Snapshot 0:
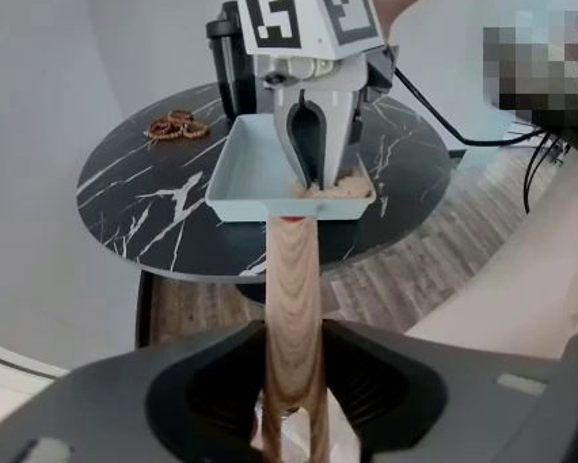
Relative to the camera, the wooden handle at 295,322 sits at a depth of 4 inches.
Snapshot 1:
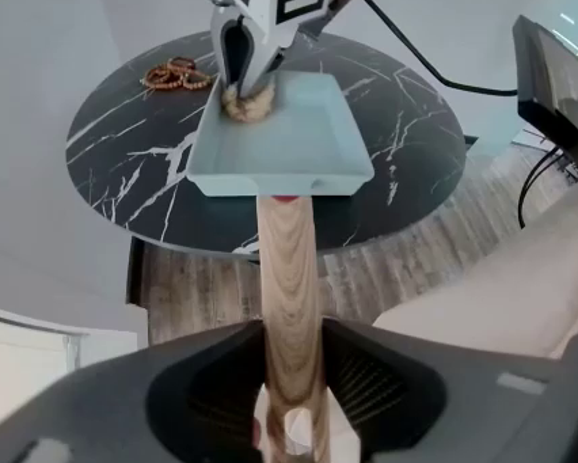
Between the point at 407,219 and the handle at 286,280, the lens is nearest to the handle at 286,280.
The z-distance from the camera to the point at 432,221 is 40 inches.
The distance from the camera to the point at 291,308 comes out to 4 inches.
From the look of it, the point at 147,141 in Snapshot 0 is 13 inches from the camera.
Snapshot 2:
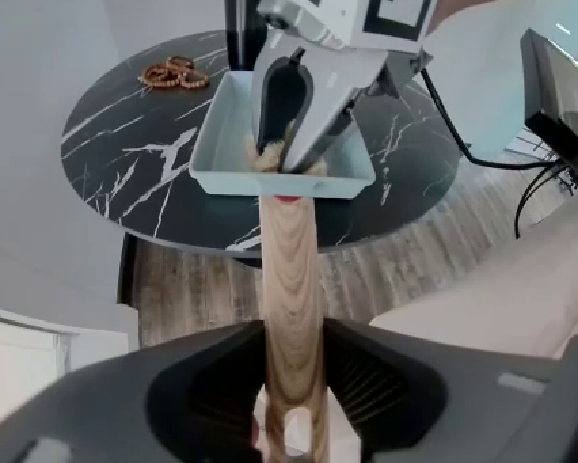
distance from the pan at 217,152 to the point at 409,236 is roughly 42 inches
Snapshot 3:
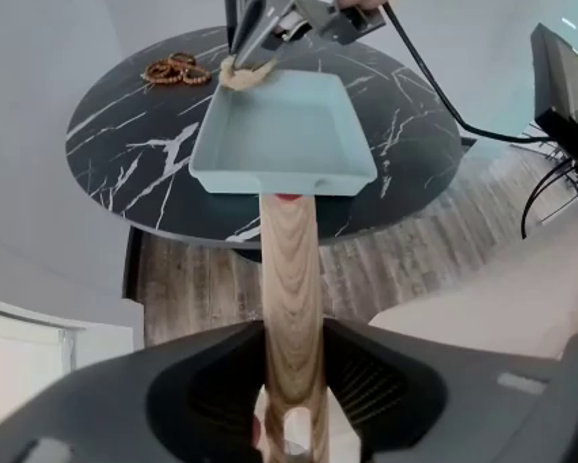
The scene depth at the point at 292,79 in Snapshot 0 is 6 inches.
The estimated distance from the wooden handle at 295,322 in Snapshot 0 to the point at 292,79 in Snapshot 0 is 7 inches.
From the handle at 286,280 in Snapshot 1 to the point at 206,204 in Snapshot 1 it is 5 inches.
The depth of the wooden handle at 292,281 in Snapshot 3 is 4 inches.
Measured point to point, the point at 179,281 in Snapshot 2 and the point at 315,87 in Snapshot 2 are 35 inches apart.
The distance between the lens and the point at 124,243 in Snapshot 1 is 29 inches.
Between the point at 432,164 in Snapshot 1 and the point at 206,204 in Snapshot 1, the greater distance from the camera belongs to the point at 432,164 in Snapshot 1.
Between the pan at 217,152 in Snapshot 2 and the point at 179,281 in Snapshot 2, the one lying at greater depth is the point at 179,281 in Snapshot 2.
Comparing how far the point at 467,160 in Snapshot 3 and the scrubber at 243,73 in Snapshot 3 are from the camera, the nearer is the scrubber at 243,73 in Snapshot 3.
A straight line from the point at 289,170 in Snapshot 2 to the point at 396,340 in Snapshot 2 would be 6 inches long.
